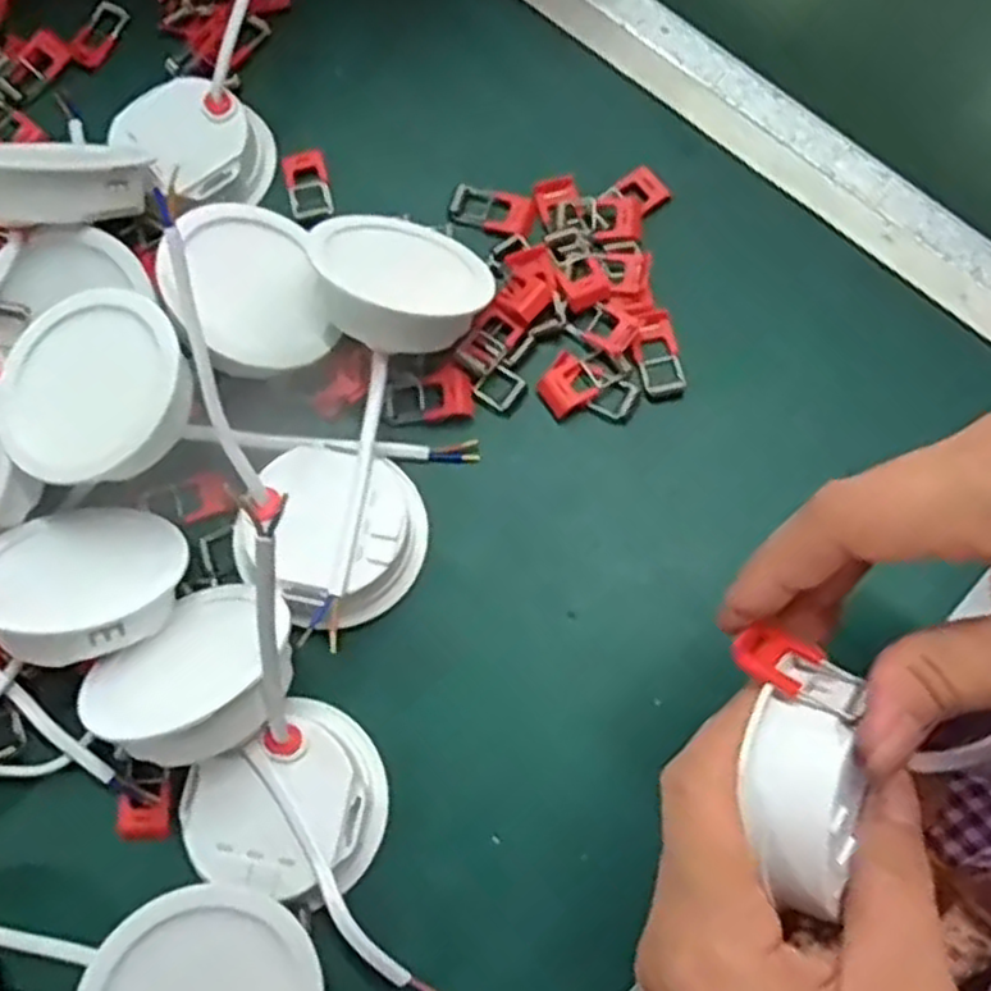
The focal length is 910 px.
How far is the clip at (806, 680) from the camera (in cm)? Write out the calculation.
Opposite edges: (734, 639), (864, 709)
Actual size ≈ 3.8 cm
Size in the image = √((864 - 734)² + (709 - 639)²) = 148 px
Distance from the camera = focal length · actual size / size in the image = 910 · 3.8 / 148 = 23.4 cm
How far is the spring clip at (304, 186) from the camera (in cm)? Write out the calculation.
Opposite edges: (300, 152), (317, 221)
Actual size ≈ 3.1 cm
Size in the image = √((317 - 300)² + (221 - 152)²) = 71 px
Distance from the camera = focal length · actual size / size in the image = 910 · 3.1 / 71 = 39.7 cm
